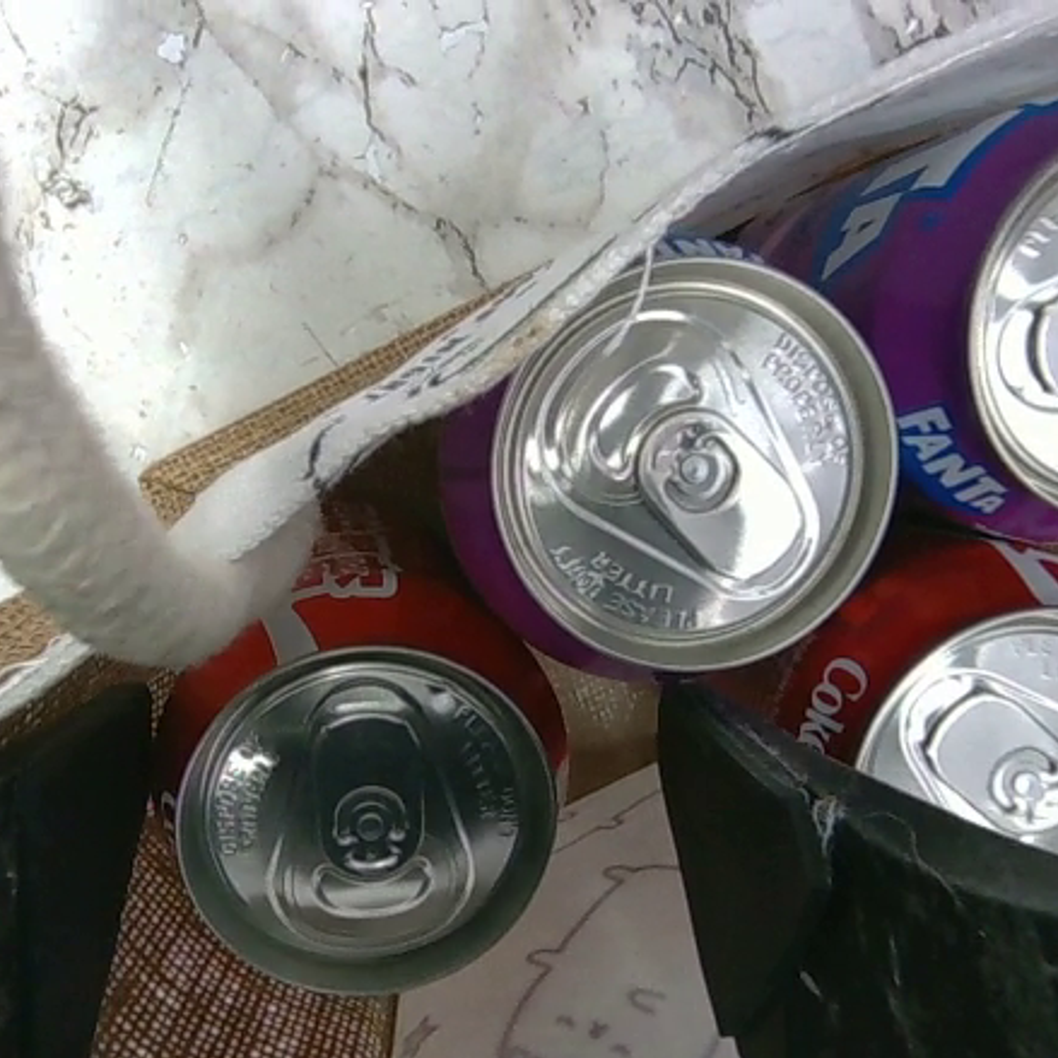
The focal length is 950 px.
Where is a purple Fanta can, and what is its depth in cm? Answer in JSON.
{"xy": [668, 495], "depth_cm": 12.4}
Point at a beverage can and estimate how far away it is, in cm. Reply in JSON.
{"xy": [362, 760], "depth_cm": 12.9}
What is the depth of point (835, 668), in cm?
14.3
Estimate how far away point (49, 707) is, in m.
0.12
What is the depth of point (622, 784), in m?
0.25
